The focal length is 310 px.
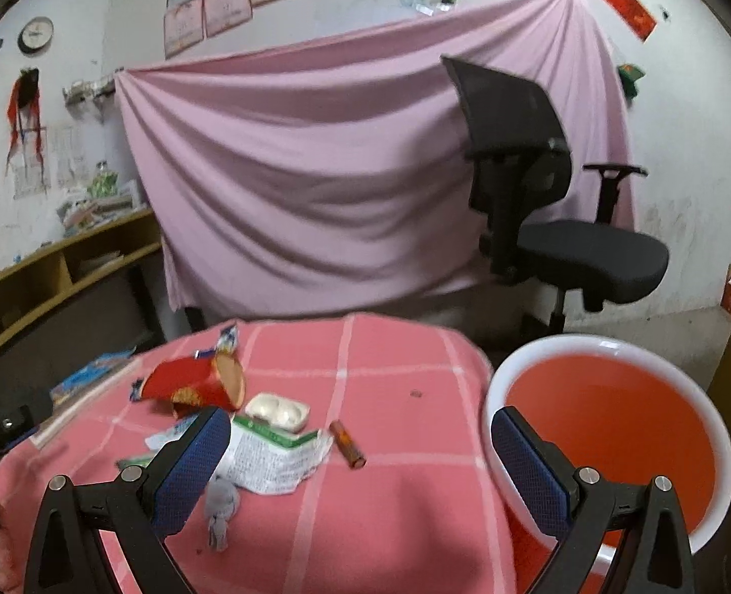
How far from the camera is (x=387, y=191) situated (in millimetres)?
921

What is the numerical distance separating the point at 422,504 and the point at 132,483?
0.147 metres

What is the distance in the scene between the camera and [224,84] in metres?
0.783

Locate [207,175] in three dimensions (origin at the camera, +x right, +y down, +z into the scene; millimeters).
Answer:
(-528, -420, 893)

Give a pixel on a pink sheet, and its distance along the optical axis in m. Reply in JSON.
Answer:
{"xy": [309, 181], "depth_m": 0.906}

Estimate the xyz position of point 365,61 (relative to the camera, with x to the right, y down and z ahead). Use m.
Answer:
(0.005, -0.748, 0.778)

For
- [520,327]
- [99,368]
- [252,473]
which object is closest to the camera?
[252,473]

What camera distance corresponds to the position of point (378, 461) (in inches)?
6.85

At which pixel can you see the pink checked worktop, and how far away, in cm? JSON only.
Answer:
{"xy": [360, 510], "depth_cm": 14.1}

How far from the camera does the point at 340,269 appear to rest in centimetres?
101.0

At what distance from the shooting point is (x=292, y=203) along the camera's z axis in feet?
3.082

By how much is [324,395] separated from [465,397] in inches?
4.51

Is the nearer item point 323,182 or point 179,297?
point 323,182

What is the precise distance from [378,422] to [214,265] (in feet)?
3.161

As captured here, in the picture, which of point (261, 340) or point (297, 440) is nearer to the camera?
point (297, 440)

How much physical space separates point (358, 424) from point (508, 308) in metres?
1.059

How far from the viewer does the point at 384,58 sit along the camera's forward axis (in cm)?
77.2

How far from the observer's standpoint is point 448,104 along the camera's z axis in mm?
821

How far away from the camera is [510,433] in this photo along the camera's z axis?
0.287 ft
